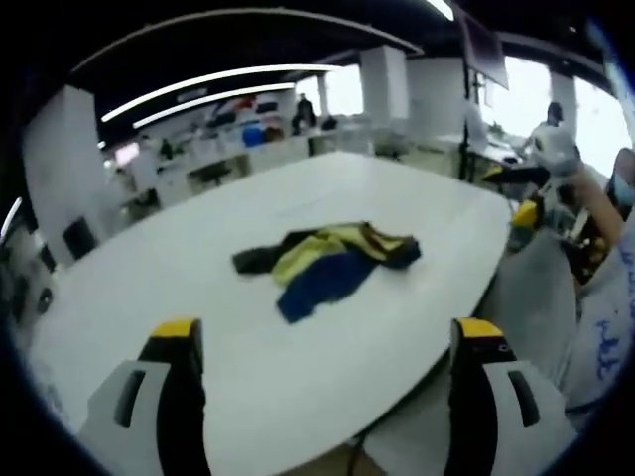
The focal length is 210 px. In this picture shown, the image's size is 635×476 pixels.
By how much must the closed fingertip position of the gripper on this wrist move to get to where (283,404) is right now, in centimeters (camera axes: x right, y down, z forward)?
(-5.3, 17.9, 8.5)

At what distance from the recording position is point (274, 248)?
0.479 meters

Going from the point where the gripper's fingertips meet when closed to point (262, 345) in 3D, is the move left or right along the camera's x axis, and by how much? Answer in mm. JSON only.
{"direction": "left", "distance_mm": 97}

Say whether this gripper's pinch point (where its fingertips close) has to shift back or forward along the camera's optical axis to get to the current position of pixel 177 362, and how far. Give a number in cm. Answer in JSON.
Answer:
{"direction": "back", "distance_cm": 6.5}

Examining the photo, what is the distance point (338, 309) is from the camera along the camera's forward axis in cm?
34.4

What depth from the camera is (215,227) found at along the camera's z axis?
648mm

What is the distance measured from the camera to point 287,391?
0.745ft

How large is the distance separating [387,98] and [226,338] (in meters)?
4.826

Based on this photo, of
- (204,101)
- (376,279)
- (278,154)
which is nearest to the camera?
(376,279)

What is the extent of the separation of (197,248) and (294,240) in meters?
0.324

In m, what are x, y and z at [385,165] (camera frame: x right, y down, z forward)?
(0.319, -0.356, 1.038)

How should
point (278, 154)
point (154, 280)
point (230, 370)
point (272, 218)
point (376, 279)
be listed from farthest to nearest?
point (278, 154), point (272, 218), point (154, 280), point (376, 279), point (230, 370)

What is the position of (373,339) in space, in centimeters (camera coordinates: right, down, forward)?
(7.4, 16.2, 28.6)

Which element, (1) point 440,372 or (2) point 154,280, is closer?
(1) point 440,372

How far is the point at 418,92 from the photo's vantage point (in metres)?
4.000

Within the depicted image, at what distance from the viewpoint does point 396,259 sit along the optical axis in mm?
392

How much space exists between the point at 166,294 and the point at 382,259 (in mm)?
518

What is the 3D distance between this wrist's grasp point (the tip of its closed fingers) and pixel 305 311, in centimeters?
23.5

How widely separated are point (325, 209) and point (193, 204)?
26.44 inches

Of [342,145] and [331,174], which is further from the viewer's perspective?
[342,145]

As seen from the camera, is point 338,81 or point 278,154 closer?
point 278,154

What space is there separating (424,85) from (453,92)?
2.609 ft

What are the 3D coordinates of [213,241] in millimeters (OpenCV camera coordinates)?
(-335, 26, 575)

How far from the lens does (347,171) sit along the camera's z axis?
0.999 m

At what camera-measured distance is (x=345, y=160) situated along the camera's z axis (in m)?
1.182

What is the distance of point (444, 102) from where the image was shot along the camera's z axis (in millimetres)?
3630

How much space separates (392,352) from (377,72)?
500.1 cm
